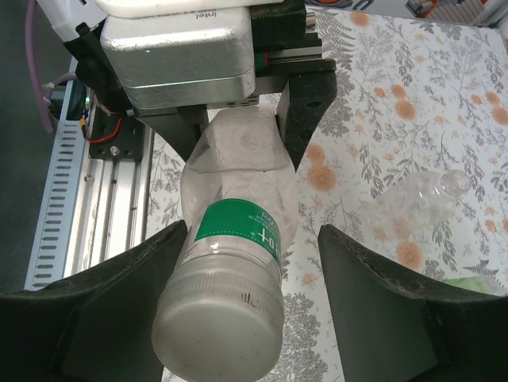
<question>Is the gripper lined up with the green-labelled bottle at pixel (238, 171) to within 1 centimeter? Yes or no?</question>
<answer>No.</answer>
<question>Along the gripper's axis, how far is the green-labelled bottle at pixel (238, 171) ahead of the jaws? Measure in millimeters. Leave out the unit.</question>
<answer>19</answer>
